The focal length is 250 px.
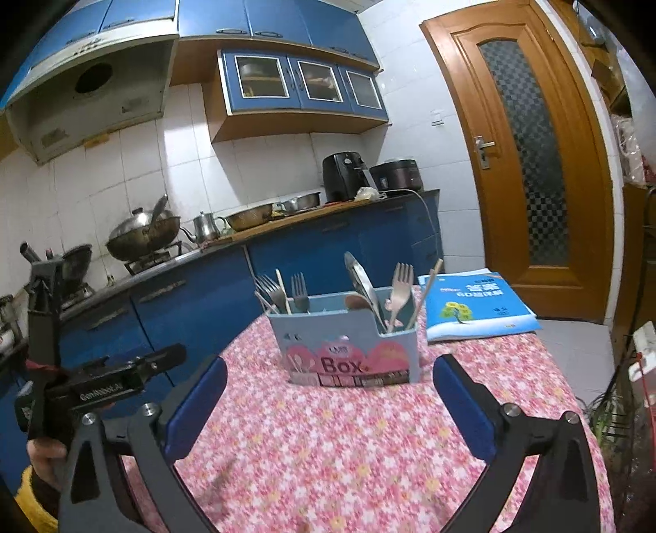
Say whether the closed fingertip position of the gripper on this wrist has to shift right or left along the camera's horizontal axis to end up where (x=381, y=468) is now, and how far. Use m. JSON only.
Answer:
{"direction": "right", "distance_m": 0.048}

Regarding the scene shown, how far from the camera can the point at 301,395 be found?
0.32m

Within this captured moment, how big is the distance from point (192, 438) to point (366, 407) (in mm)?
241

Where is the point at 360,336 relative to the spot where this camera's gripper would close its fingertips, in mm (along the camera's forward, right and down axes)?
(158, 35, 24)

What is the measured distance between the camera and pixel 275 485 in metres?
0.19

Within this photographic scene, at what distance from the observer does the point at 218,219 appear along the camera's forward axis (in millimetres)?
1112

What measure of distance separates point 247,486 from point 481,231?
1600mm

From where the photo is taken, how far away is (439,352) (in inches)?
13.16

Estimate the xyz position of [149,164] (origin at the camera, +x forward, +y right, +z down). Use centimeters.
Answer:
(86.5, -85.0, -57.1)

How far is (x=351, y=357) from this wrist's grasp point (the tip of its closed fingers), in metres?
0.18

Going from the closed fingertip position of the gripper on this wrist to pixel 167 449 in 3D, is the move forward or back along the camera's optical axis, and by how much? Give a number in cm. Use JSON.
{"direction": "back", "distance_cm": 7.8}

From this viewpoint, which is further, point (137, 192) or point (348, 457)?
point (137, 192)

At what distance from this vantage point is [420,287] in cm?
57.1

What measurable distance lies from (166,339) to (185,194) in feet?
2.46

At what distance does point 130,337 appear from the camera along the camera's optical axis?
1.728 ft

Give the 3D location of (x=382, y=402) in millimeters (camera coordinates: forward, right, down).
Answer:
(272, 64, 139)

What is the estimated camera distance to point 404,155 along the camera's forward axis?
4.865 ft

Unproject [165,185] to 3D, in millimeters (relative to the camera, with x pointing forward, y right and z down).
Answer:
(938, -774, -469)

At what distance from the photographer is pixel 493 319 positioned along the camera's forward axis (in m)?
0.35

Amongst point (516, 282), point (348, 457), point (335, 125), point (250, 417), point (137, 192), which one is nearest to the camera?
point (348, 457)

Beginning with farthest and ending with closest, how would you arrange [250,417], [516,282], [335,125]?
[335,125] > [516,282] > [250,417]

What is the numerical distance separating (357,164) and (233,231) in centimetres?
72.7

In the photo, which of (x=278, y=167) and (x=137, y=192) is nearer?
(x=137, y=192)

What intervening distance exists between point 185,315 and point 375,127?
1686mm

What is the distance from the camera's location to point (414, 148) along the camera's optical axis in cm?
140.6

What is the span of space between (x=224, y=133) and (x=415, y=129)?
1.15 m

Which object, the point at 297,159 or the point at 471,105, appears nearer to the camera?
the point at 471,105
